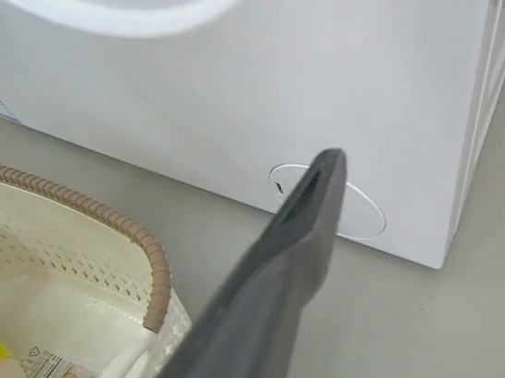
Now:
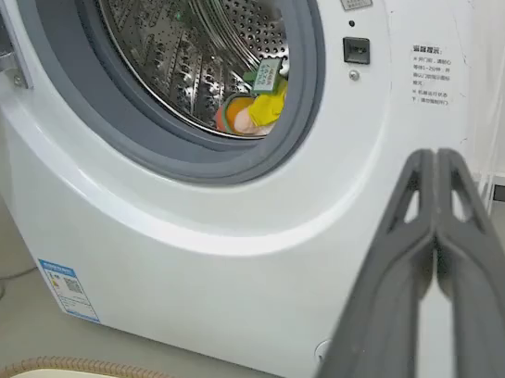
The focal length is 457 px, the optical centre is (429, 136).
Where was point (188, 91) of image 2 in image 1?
out of view
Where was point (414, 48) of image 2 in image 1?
out of view
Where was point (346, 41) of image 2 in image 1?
out of view
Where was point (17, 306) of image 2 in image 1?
out of view
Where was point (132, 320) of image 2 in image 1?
[50, 121]
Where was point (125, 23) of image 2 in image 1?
out of view
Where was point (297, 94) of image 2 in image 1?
out of view
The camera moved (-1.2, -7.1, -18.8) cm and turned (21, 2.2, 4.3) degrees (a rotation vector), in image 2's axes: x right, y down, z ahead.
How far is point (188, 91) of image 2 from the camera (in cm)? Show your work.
Same point in image 1: out of view, so can't triangulate
Depth: about 72.3 cm
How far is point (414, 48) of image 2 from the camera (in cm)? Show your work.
Same point in image 1: out of view, so can't triangulate
Depth: about 34.5 cm
